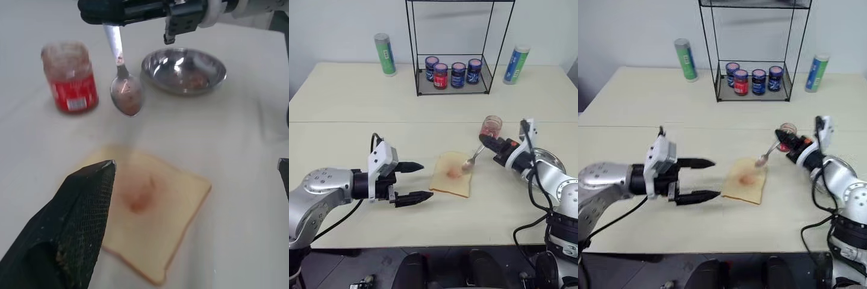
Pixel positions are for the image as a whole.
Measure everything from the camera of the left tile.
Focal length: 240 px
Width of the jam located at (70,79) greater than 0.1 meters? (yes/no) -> No.
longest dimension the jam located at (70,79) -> 8.9 centimeters.
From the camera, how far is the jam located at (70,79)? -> 29.1 centimeters.
